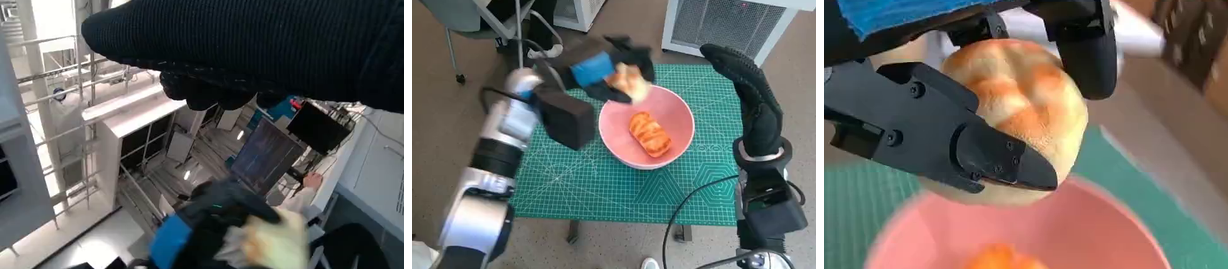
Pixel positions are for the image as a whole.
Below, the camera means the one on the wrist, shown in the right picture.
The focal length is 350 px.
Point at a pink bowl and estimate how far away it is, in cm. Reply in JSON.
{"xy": [1116, 252], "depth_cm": 28.5}
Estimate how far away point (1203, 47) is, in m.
2.756
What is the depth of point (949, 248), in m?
0.275
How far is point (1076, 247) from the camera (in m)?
0.307
